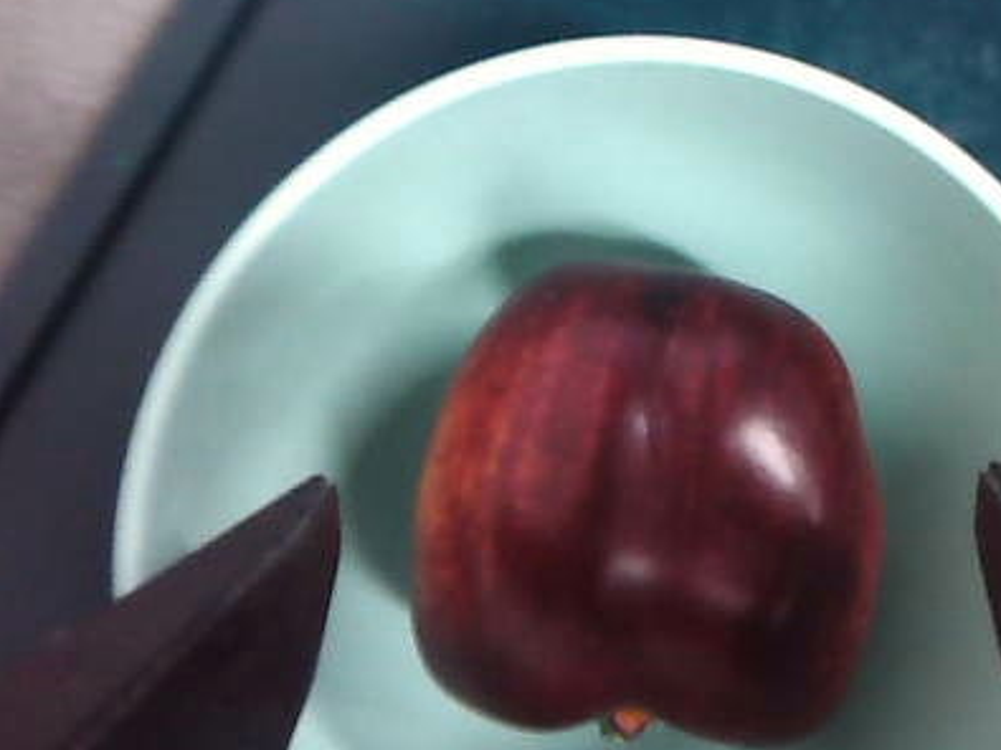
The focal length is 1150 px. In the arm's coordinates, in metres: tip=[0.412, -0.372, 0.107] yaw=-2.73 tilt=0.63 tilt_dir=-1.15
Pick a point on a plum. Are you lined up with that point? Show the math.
Plum: at (650, 508)
Spot straight below the gripper: (672, 509)
Gap right in the picture ≈ -0.003 m
Gap up in the picture ≈ 0.000 m
Picture right, in the arm's axes = (cos(yaw), sin(yaw)) = (cos(-2.73), sin(-2.73)) = (-0.916, -0.400)
Picture up, in the arm's axes = (-sin(yaw), cos(yaw)) = (0.400, -0.916)
Move = gap right × picture right + gap up × picture up = -0.003 × (-0.916, -0.400) + 0.000 × (0.400, -0.916) = (0.003, 0.001) m
Target = tip + move = (0.412, -0.372) + (0.003, 0.001) = (0.415, -0.371) m
Length of the move = √(0.003² + 0.001²) = 0.003 m
Lined up (within 0.02 m)? 0.003 < 0.02, so yes
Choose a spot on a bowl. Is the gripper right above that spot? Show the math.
Bowl: at (267, 350)
Spot straight below the gripper: (672, 509)
Gap right in the picture ≈ -0.056 m
Gap up in the picture ≈ 0.022 m
Picture right, in the arm's axes = (cos(yaw), sin(yaw)) = (cos(-2.73), sin(-2.73)) = (-0.916, -0.400)
Picture up, in the arm's axes = (-sin(yaw), cos(yaw)) = (0.400, -0.916)
Move = gap right × picture right + gap up × picture up = -0.056 × (-0.916, -0.400) + 0.022 × (0.400, -0.916) = (0.060, 0.002) m
Target = tip + move = (0.412, -0.372) + (0.060, 0.002) = (0.472, -0.370) m
Length of the move = √(0.060² + 0.002²) = 0.060 m
Lined up (within 0.02 m)? 0.060 ≥ 0.02, so no
